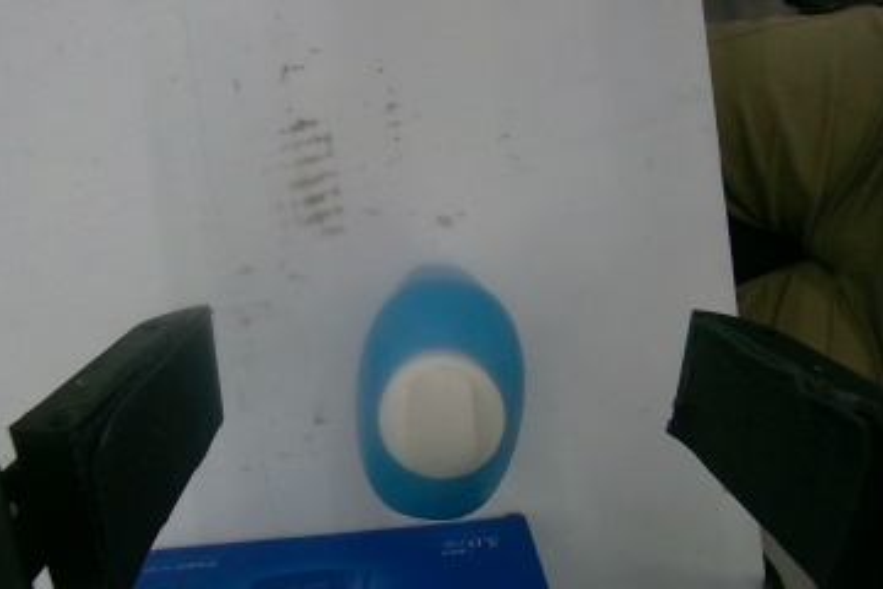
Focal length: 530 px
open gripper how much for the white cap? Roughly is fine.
approx. 3cm

